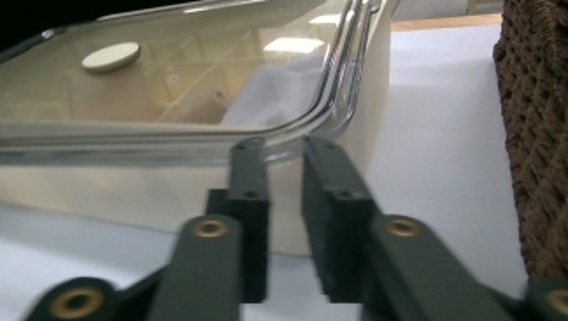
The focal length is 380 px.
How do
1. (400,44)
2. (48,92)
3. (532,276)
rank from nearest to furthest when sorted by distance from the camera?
(532,276), (48,92), (400,44)

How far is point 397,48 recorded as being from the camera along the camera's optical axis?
0.355 meters

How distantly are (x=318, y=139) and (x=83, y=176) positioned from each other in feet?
0.491

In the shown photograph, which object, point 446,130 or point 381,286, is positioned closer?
point 381,286

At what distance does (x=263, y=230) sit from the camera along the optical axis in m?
0.077

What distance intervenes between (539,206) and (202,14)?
0.268m

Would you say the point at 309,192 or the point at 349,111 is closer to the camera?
the point at 309,192

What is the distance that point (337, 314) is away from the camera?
0.154 m

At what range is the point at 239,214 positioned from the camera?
0.076 meters

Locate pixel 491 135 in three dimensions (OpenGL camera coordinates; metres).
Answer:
(0.119, 0.014, -0.229)

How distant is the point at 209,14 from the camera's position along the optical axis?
309mm

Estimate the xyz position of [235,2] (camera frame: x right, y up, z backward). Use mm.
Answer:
(-39, 127, -300)

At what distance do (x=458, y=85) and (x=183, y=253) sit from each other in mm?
271

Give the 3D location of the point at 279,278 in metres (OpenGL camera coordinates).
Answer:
(-0.002, -0.053, -0.173)

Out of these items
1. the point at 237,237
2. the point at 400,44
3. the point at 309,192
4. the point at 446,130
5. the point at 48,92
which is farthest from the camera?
the point at 400,44

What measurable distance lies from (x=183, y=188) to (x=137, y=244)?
0.059 m

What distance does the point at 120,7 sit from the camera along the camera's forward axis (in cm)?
125.7

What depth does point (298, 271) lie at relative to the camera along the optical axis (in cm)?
17.3

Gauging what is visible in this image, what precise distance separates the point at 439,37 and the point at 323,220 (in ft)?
1.078

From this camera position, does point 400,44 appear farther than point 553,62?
Yes

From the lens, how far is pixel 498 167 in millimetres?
208

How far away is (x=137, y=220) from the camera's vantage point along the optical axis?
0.205 metres

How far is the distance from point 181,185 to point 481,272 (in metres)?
0.131
